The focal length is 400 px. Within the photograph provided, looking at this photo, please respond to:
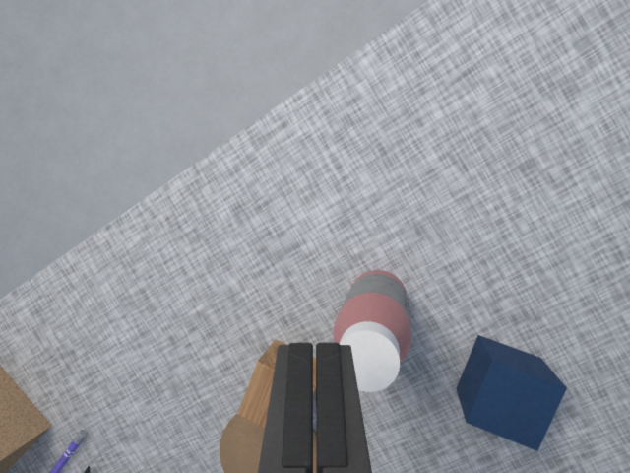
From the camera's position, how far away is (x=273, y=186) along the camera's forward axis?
0.996ft

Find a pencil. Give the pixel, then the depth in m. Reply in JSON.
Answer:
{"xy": [69, 451], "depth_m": 0.362}

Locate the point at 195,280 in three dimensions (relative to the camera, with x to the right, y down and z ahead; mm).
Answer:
(-97, 36, 325)

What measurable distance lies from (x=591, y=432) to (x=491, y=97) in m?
0.240

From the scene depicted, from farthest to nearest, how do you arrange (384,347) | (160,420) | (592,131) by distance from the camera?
(160,420) > (592,131) > (384,347)

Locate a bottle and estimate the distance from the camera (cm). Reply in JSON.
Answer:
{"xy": [375, 328], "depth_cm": 19.0}

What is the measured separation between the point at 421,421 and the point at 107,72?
1154 millimetres

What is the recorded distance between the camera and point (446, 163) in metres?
0.277

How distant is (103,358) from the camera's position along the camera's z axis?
1.154 feet

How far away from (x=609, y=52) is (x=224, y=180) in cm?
27.0

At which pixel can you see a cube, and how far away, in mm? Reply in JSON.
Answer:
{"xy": [509, 392], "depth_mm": 243}

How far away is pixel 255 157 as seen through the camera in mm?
304

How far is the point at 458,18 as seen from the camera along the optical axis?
0.870ft

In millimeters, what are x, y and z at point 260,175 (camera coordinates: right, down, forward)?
(-41, -46, 305)

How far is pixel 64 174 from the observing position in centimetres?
113.6

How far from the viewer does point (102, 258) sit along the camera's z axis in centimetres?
34.0

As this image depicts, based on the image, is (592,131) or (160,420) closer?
(592,131)

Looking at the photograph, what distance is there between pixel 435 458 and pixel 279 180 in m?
0.240

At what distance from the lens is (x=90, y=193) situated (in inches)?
44.36

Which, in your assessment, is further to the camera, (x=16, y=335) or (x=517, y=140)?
(x=16, y=335)
